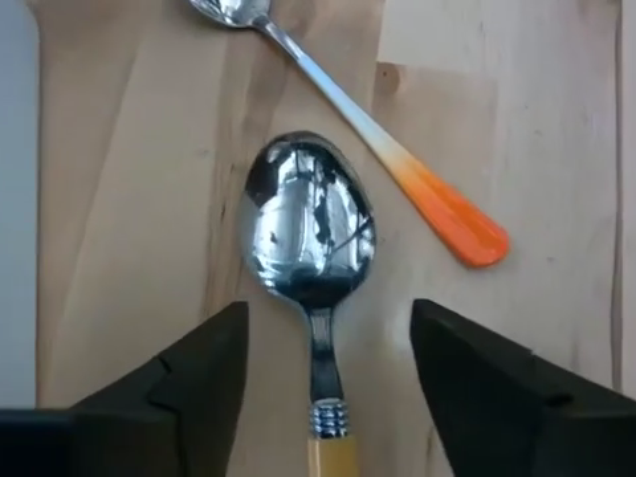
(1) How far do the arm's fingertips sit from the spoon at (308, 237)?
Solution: Something like 2.2 cm.
